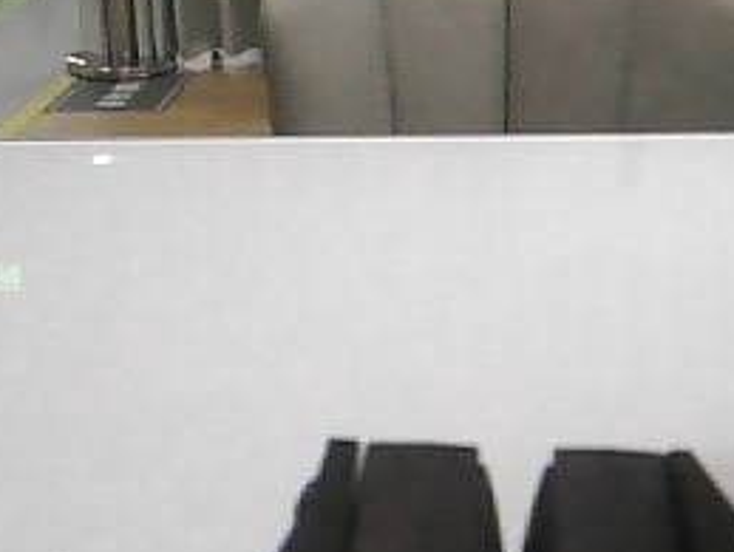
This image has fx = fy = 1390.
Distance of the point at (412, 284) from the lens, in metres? about 0.686 metres
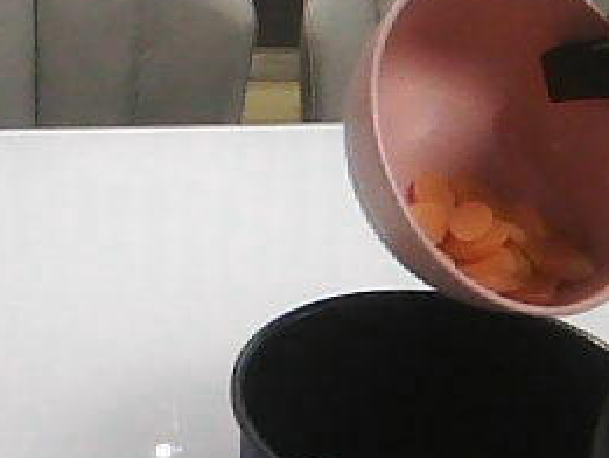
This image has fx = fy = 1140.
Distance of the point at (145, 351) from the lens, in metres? about 0.626 metres
